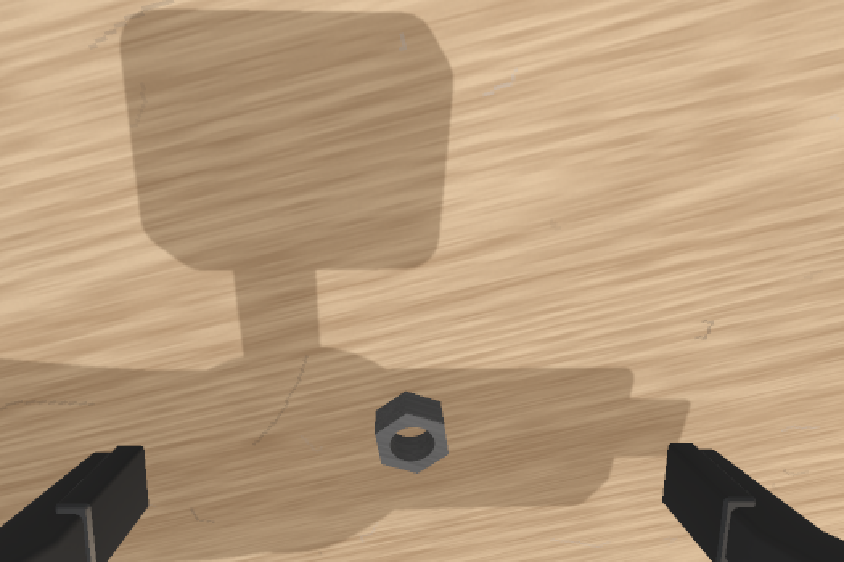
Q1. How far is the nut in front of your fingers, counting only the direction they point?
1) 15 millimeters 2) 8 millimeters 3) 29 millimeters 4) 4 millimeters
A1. 3

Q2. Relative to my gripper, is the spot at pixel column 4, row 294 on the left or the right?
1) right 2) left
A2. 2

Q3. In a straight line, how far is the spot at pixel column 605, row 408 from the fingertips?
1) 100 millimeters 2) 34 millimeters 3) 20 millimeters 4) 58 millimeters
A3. 4

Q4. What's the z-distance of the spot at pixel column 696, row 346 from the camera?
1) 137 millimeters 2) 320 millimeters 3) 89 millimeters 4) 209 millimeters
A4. 1

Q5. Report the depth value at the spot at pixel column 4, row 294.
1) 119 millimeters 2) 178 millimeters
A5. 1

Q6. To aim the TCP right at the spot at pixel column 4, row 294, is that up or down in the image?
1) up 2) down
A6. 1

